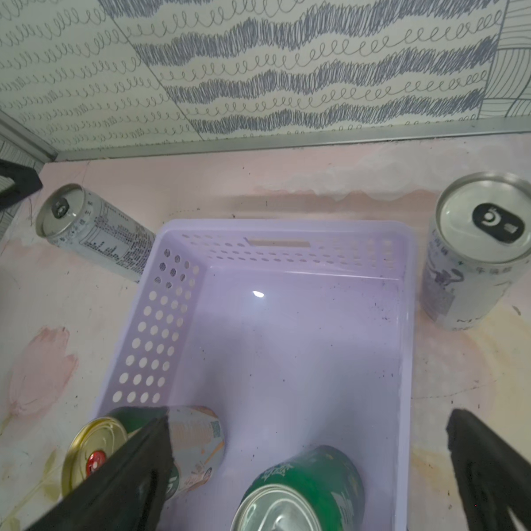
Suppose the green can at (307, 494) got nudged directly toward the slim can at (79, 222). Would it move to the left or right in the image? left
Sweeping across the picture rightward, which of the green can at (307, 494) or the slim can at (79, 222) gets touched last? the green can
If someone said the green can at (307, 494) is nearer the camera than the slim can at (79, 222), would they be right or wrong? right
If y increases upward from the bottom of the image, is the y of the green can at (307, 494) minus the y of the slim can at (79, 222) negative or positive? negative
